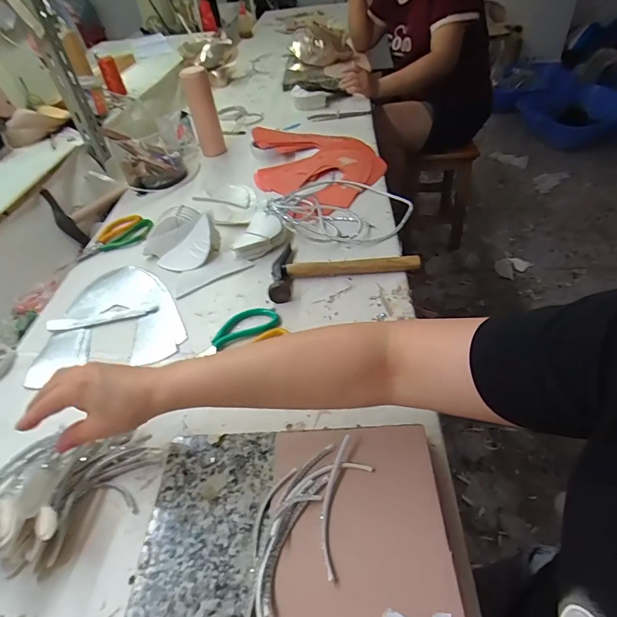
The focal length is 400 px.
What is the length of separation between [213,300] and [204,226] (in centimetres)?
14.5

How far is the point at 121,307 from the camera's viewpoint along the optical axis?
0.65 meters

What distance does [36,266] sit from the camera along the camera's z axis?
749 mm

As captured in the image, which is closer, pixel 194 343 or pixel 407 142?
pixel 194 343

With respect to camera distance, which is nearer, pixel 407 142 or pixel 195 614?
pixel 195 614

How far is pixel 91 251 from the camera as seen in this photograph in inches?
30.35

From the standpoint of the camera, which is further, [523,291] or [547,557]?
[523,291]

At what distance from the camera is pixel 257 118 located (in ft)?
4.02

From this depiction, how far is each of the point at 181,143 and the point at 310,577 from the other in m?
1.00

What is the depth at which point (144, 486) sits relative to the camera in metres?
0.44

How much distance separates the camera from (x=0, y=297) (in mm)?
687

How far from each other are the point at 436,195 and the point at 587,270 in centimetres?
78.1

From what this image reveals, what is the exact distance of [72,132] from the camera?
998mm

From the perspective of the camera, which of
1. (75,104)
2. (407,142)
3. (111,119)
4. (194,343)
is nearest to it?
(194,343)

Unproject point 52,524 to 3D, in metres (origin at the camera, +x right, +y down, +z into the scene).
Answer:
(-0.236, 0.199, 0.370)

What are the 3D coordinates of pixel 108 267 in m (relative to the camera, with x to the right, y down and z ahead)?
(-0.370, -0.076, 0.747)

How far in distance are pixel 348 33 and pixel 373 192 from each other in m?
0.93

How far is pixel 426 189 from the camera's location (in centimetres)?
204.6

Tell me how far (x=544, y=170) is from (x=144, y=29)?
220.8 cm

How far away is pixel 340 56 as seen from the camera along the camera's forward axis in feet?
4.78

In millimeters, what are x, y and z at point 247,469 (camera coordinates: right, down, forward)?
(-64, 168, 417)

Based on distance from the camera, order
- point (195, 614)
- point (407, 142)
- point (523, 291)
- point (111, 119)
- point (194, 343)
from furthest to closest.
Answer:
point (523, 291), point (407, 142), point (111, 119), point (194, 343), point (195, 614)

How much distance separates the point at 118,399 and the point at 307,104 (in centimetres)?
113.1
